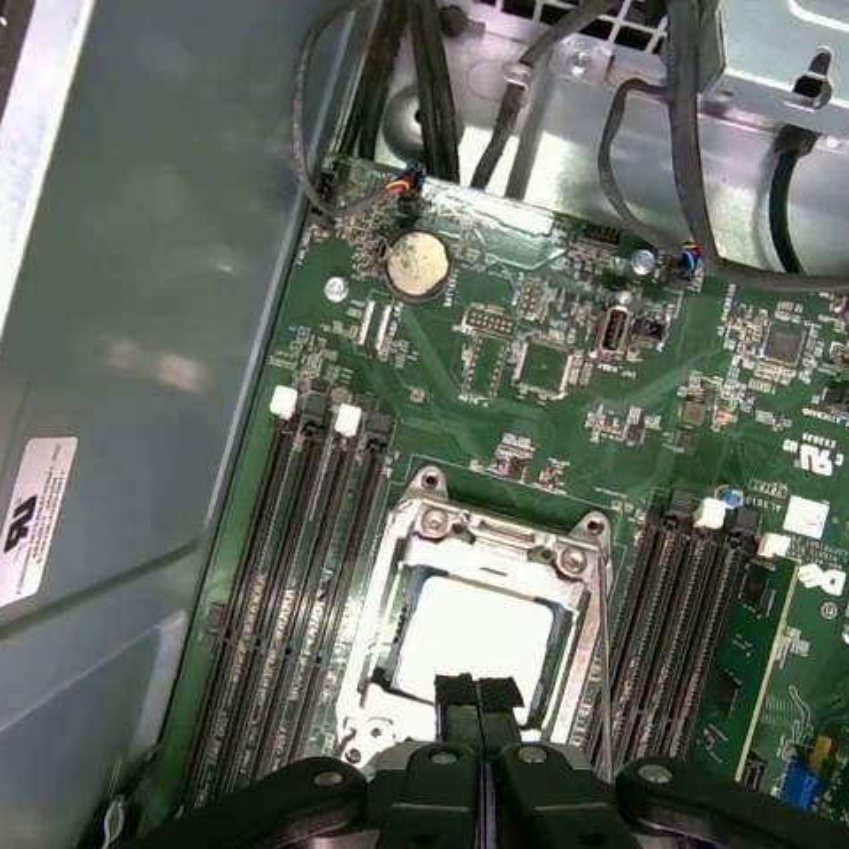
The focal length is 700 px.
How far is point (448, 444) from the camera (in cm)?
23.0
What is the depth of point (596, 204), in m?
0.24
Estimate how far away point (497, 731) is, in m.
0.13
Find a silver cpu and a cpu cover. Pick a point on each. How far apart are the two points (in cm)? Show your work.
Silver cpu: at (473, 641), depth ≈ 22.1 cm
Cpu cover: at (506, 529), depth ≈ 22.3 cm
Gap in the image plane ≈ 3.7 cm
Depth gap = 22.3 − 22.1 = 0.2 cm
Distance = √(gap in the image plane² + depth gap²) = √(3.7² + 0.2²) = 3.7 cm
